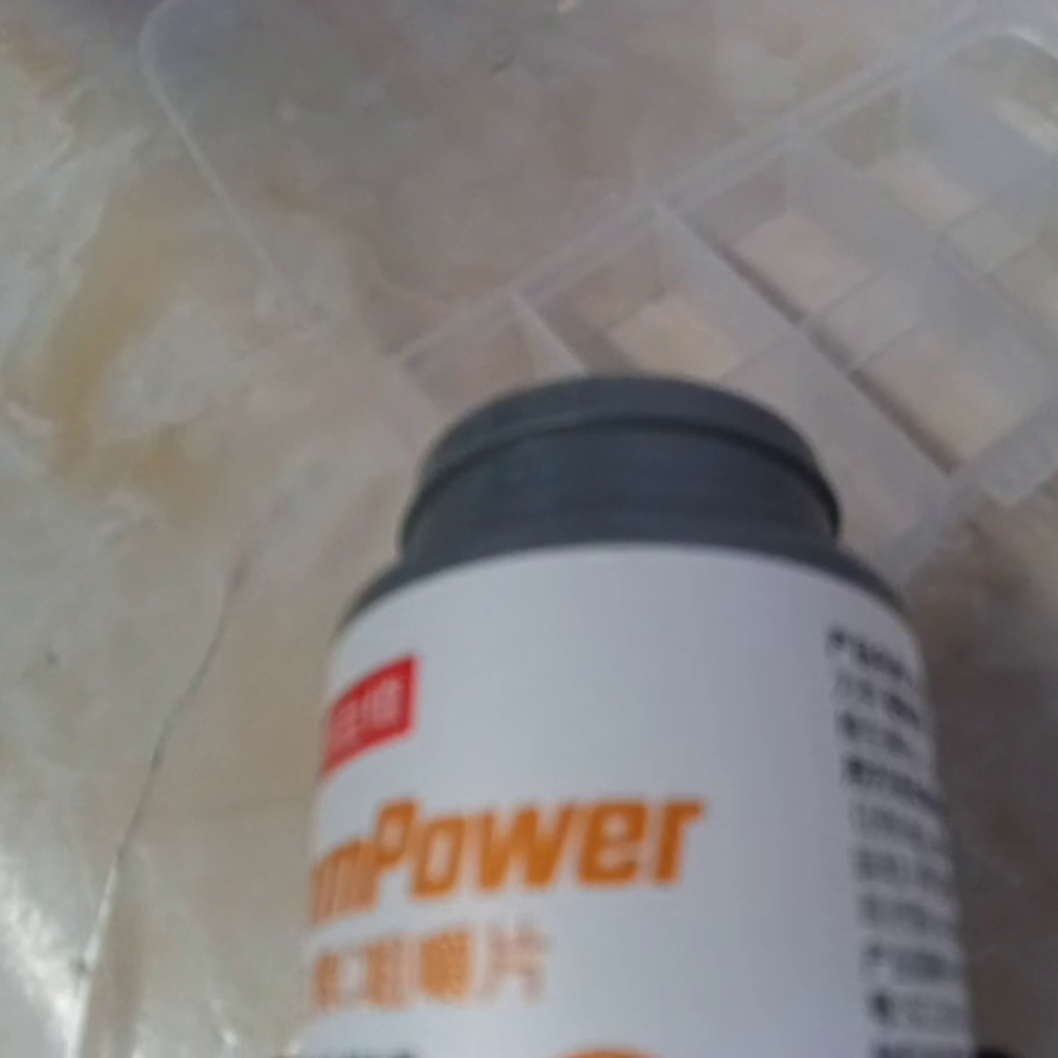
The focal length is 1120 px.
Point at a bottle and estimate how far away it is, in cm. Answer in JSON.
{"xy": [629, 803], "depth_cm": 6.7}
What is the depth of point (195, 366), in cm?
18.2
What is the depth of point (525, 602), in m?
0.076
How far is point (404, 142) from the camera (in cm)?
20.0
